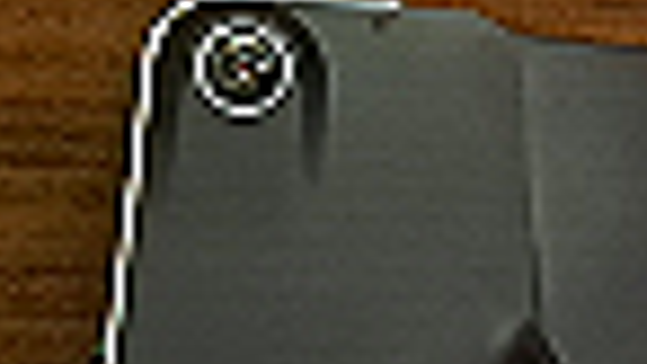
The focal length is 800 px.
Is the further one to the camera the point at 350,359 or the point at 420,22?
the point at 420,22

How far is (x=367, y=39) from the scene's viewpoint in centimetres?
47.7

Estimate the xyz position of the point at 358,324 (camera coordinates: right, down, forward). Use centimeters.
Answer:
(2.0, 7.5, 44.0)

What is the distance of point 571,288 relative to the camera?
48.2cm

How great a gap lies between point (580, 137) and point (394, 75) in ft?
0.449

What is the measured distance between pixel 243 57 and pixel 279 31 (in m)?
0.027

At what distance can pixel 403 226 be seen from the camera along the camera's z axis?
1.491 ft

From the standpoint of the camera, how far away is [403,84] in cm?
47.4

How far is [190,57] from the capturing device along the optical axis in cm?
45.5

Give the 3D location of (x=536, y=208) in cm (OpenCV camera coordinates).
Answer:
(13.2, 1.6, 49.4)

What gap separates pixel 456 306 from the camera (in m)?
0.447

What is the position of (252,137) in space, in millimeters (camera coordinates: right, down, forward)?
(-39, -26, 454)

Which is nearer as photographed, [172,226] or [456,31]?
[172,226]

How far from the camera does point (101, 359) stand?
16.78 inches

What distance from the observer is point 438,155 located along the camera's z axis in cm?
46.7

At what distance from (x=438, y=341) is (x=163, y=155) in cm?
18.0

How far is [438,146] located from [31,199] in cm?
39.9

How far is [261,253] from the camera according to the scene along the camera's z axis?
443 millimetres

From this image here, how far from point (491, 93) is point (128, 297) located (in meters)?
0.237

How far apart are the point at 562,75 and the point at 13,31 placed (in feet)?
1.559

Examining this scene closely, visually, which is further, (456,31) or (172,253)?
(456,31)
